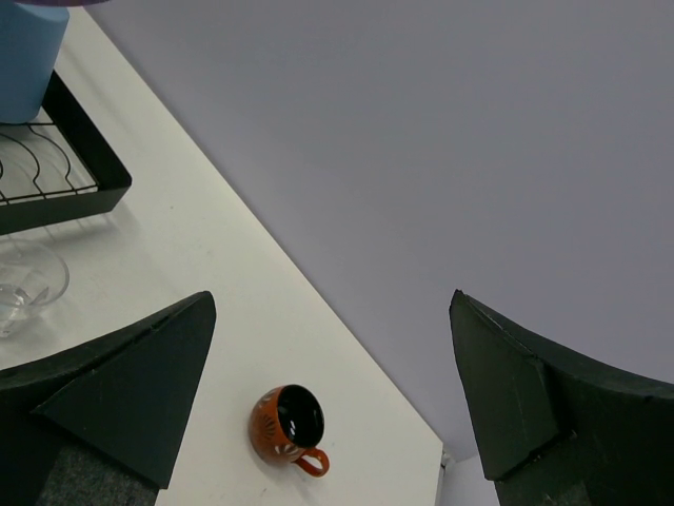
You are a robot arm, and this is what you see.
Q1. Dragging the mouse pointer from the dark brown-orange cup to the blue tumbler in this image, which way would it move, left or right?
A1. left

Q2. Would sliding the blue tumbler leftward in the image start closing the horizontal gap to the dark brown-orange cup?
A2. no

